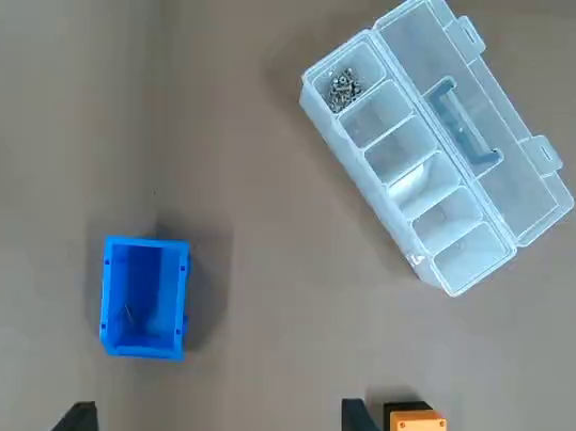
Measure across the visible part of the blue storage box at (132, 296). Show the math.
True size ≈ 11.3 cm
Edge pixels: (101, 295), (184, 300)
Size in pixels = sqrt((184 - 101)^2 + (300 - 295)^2) = 83 px
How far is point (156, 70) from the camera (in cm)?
61.7
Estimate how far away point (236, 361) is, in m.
0.646
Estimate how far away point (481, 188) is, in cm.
53.4
